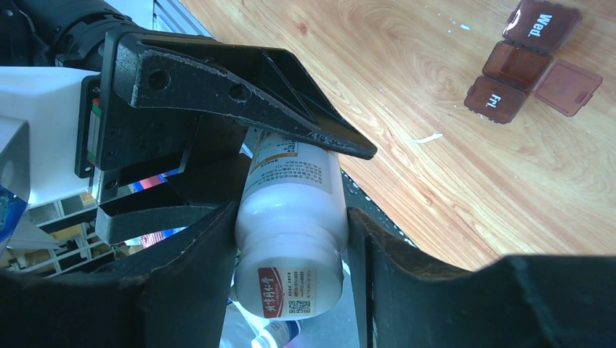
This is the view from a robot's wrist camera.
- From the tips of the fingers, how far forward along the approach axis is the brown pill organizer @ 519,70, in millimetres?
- The gripper's remaining advance to be level with the brown pill organizer @ 519,70 is 127 millimetres.
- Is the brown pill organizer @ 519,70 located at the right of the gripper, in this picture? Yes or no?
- Yes.
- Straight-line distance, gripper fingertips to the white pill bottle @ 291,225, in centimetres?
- Right now, the white pill bottle @ 291,225 is 3.4 centimetres from the gripper tips.
